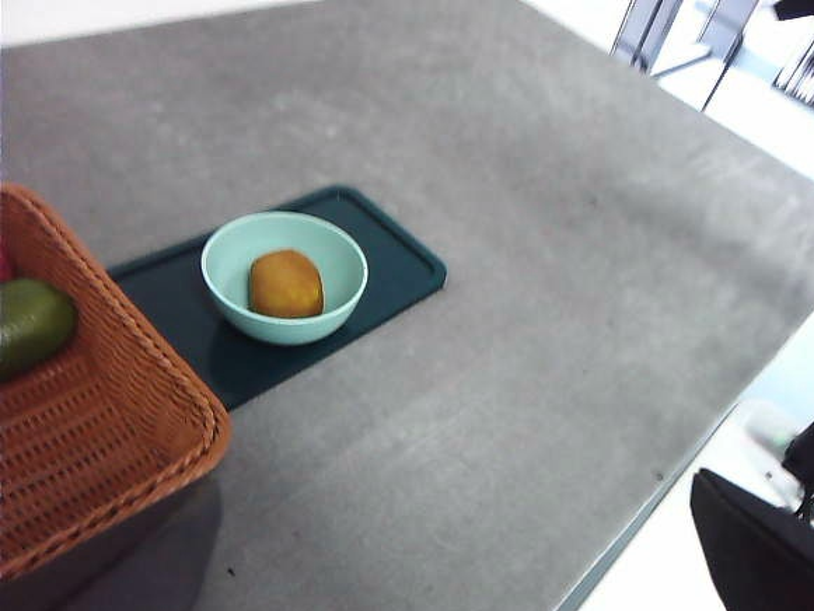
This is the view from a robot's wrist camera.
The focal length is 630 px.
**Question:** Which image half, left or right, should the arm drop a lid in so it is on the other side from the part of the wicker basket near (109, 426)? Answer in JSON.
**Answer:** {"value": "right"}

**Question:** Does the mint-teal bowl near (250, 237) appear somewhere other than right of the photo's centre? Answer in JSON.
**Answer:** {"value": "yes"}

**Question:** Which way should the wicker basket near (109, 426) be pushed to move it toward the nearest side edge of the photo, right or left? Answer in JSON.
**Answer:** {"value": "left"}

